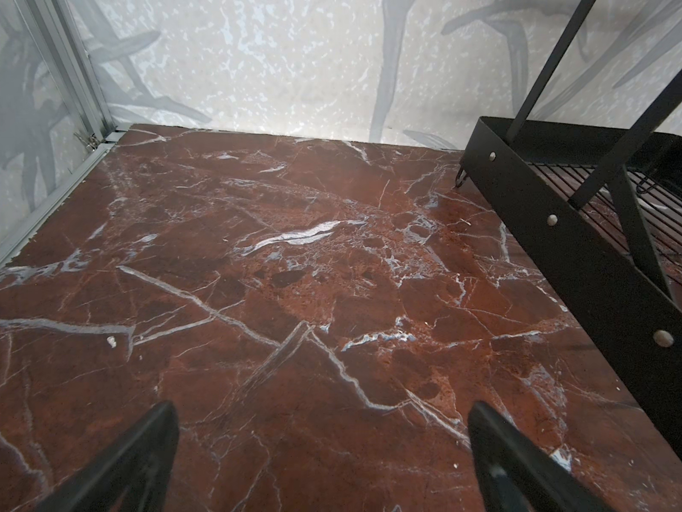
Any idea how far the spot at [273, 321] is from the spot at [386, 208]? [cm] 17.2 centimetres
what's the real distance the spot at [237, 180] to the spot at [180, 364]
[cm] 19.5 centimetres
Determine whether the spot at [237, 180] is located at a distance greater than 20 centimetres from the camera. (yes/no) yes
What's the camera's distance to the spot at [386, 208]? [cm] 31.1 centimetres
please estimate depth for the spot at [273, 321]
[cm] 20.2 centimetres
